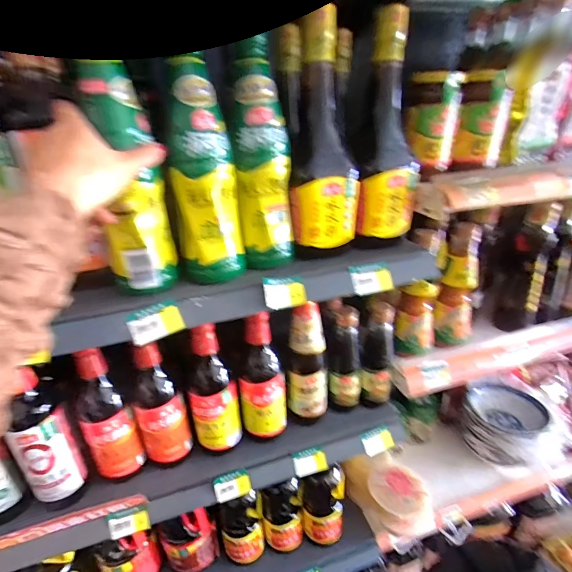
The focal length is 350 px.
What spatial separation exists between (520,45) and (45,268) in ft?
1.985

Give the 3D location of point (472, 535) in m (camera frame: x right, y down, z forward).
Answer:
(0.537, 0.720, 1.034)

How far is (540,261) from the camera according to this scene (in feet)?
2.053

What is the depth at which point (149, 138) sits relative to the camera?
0.327 m

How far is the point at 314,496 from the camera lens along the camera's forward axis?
72.8 cm

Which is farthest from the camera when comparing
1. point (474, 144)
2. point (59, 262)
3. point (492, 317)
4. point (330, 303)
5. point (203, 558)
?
point (492, 317)

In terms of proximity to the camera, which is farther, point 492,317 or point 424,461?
point 424,461

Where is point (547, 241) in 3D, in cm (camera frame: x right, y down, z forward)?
(43.8, -7.5, 60.7)

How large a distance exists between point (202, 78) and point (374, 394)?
526 millimetres

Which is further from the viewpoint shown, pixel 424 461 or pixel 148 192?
pixel 424 461

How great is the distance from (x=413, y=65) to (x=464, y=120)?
271 millimetres

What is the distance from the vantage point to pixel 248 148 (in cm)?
36.9

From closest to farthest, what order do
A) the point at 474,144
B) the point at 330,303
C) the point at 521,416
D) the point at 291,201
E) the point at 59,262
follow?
the point at 59,262, the point at 291,201, the point at 474,144, the point at 330,303, the point at 521,416

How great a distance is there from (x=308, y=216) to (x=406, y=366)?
12.94 inches

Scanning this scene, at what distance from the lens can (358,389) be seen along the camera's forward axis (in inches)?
23.67

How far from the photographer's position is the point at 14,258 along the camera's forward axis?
19.1 cm

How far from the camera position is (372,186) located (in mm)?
436

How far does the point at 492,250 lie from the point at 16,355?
91.4cm

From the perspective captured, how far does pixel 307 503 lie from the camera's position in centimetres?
73.2

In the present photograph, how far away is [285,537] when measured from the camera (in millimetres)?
734

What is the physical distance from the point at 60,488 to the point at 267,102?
21.91 inches

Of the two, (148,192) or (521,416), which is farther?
(521,416)

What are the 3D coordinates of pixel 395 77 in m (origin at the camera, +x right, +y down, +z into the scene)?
(0.126, -0.241, 0.412)
